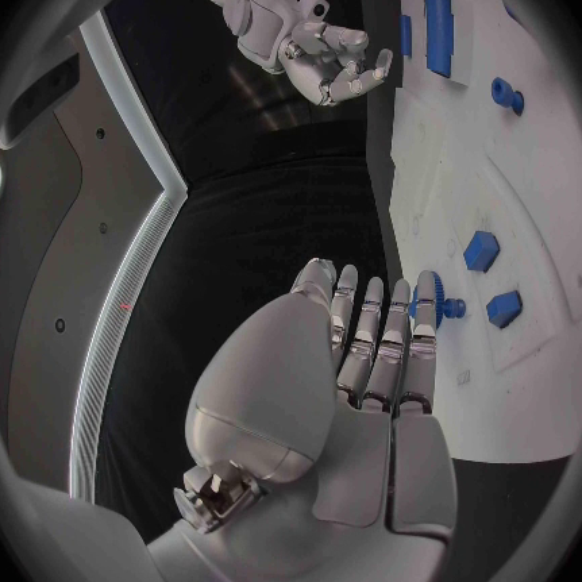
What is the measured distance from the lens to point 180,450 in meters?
0.671

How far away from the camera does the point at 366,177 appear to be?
0.968 m

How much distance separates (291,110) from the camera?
0.946 meters

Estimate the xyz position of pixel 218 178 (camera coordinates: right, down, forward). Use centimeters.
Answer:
(-67.2, -82.3, 149.5)

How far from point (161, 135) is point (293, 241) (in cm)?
142.5

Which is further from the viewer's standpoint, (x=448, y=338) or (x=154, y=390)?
(x=154, y=390)

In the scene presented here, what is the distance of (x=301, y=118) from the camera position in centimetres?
97.8

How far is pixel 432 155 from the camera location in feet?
0.431

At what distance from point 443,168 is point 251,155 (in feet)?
4.752

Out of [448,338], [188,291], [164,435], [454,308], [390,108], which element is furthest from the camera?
[188,291]

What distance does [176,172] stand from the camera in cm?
141.9

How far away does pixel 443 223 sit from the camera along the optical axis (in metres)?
0.135

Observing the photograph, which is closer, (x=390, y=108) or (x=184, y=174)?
(x=390, y=108)

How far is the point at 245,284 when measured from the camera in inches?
36.03

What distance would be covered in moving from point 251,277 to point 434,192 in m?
0.849

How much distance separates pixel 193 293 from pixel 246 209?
21.54 inches

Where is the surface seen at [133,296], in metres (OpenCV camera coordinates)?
(-1.295, 0.040, 1.181)

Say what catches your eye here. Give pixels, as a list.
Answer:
- gear [442, 304]
